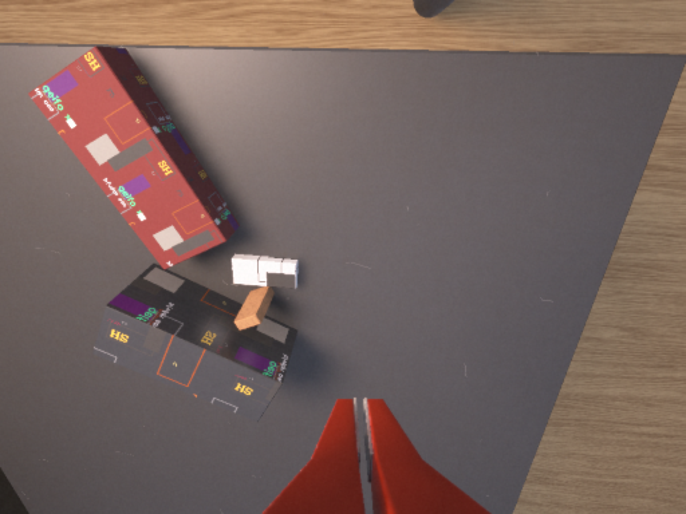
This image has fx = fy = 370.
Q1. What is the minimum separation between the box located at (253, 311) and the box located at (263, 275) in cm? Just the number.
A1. 0.4

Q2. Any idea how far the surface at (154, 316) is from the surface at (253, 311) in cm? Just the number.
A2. 8.1

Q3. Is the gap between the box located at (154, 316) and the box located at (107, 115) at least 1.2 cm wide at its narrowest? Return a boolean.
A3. True

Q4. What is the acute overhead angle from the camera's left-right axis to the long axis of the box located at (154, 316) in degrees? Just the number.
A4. 28

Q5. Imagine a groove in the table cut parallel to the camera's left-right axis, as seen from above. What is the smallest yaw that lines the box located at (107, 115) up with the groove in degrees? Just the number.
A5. 64

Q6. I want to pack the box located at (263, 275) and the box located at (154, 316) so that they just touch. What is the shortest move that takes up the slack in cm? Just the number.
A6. 2.6

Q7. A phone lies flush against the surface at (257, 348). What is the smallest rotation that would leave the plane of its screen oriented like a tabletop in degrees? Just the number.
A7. 90

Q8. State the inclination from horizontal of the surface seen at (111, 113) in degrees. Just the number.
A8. 0

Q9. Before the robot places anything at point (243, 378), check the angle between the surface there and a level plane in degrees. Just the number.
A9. 0

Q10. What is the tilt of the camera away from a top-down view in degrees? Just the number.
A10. 27

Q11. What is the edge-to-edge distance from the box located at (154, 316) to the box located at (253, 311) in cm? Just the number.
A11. 1.2

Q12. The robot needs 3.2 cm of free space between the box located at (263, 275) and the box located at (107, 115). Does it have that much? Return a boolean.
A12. False

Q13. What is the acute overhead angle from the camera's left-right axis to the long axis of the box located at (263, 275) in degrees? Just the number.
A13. 3

